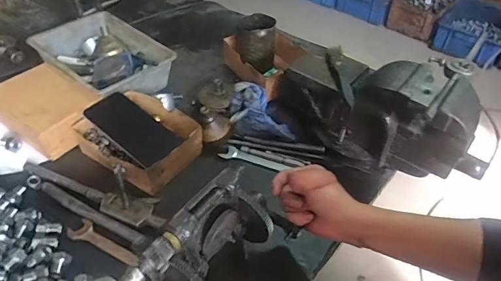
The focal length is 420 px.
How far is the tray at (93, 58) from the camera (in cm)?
80.8
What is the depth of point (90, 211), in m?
0.584
